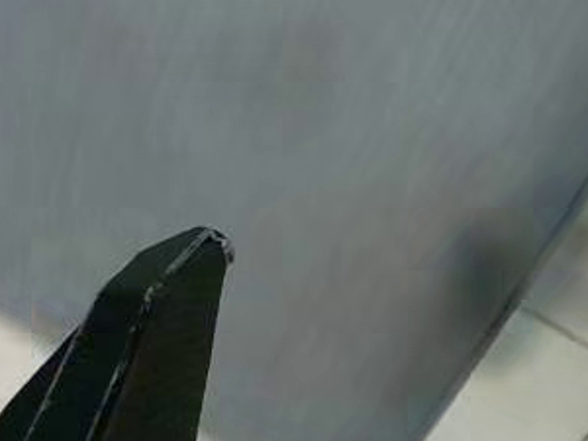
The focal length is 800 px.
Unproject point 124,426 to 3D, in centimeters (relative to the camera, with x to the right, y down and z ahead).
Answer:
(-1.6, 1.9, 8.0)

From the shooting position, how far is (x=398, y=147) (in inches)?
9.82

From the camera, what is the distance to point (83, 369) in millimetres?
81

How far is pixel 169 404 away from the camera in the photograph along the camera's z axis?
9.2 cm

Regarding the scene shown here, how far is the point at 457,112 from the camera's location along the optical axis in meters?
0.242

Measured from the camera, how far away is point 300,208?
0.265 meters

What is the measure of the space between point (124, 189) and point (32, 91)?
4.7cm

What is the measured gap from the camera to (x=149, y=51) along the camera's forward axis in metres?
0.268

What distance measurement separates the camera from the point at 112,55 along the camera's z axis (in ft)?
0.899

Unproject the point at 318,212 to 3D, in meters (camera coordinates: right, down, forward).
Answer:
(0.008, -0.003, 0.263)

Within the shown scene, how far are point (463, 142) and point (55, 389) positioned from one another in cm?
18.6

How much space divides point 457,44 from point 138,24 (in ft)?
0.344

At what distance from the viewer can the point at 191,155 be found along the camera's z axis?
0.273 metres

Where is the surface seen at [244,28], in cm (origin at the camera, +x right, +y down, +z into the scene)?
(-1.6, -6.0, 25.2)

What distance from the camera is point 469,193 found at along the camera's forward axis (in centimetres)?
25.3
